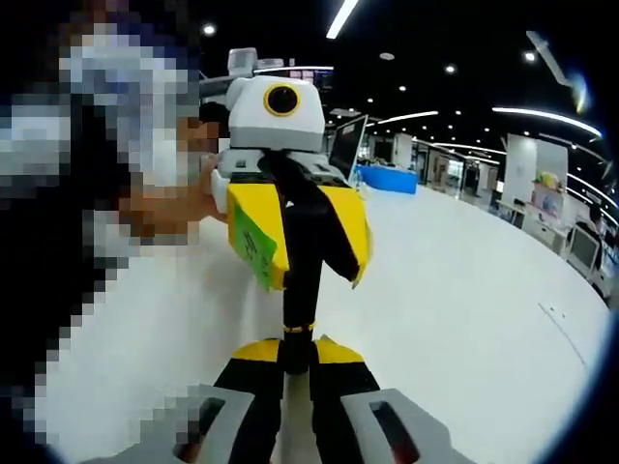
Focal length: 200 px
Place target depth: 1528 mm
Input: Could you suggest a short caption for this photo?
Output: Yellow-and-black gripper above a white tabletop
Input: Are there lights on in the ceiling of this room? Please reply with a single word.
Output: Yes
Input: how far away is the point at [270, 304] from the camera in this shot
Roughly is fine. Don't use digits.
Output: Eighteen centimetres
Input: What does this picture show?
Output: A fisheye view of a white tabletop in a large, brightly lit office, with a yellow, black and white device in the middle and a pixelated area on the left.
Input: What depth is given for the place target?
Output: 1528 mm
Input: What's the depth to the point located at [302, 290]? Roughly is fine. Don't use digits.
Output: Nine centimetres
